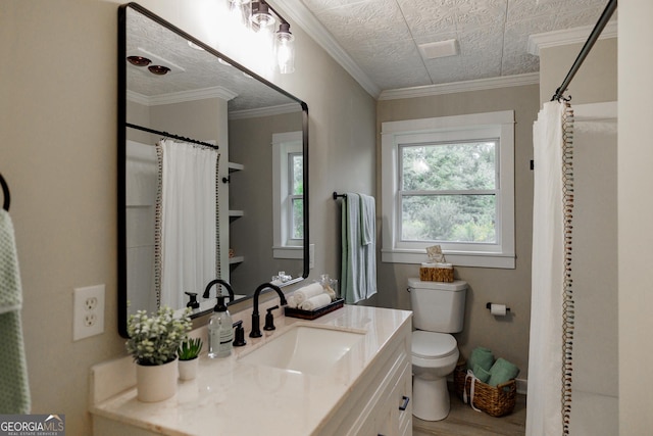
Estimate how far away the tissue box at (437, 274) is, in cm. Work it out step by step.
Opposite edges: (419, 272), (454, 273)
Physical size ≈ 27.9 cm
Apparent size = √((454 − 419)² + (273 − 272)²) = 35 px
Focal length ≈ 380 px
Depth = focal length × physical size / apparent size = 380 × 27.9 / 35 = 302.9 cm
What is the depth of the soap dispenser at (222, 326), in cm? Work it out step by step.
Opposite edges: (220, 295), (221, 357)
Physical size ≈ 19.9 cm
Apparent size = √((221 − 220)² + (357 − 295)²) = 62 px
Depth = focal length × physical size / apparent size = 380 × 19.9 / 62 = 122.0 cm
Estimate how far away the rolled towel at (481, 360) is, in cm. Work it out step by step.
Opposite edges: (481, 347), (481, 378)
Physical size ≈ 23.5 cm
Apparent size = 378 − 347 = 31 px
Depth = focal length × physical size / apparent size = 380 × 23.5 / 31 = 288.1 cm
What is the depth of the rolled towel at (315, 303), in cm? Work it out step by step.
Opposite edges: (300, 308), (330, 297)
Physical size ≈ 14.4 cm
Apparent size = √((330 − 300)² + (308 − 297)²) = 32 px
Depth = focal length × physical size / apparent size = 380 × 14.4 / 32 = 171.0 cm
